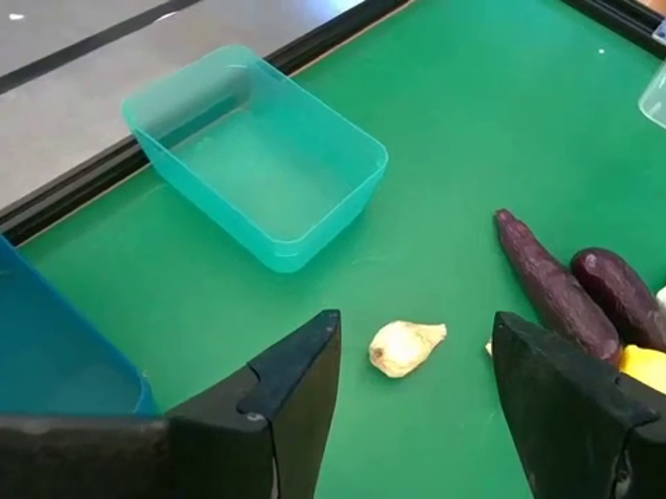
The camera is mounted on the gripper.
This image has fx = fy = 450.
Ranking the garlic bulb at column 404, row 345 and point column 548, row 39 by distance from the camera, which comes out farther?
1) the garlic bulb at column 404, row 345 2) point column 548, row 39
2

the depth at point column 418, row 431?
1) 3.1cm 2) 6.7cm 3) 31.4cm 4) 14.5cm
3

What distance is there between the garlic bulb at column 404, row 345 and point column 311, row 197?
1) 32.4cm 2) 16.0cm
2

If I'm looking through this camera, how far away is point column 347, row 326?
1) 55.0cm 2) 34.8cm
2

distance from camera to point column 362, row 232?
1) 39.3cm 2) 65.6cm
1

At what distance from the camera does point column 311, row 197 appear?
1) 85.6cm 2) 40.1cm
2

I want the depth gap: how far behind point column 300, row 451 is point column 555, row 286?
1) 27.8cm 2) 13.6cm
1

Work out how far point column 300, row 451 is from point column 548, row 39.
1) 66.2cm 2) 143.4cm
1

